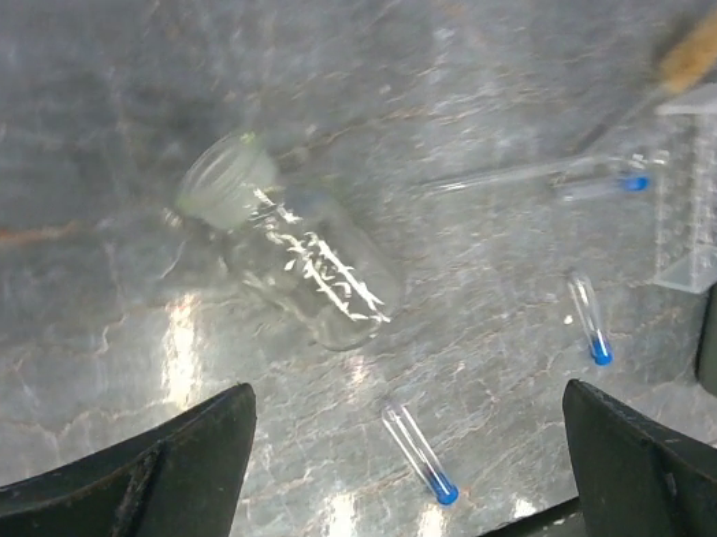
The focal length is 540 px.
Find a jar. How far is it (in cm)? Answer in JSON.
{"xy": [294, 249], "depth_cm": 21.5}
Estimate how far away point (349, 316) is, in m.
0.243
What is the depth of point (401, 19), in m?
0.219
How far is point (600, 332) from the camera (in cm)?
38.2
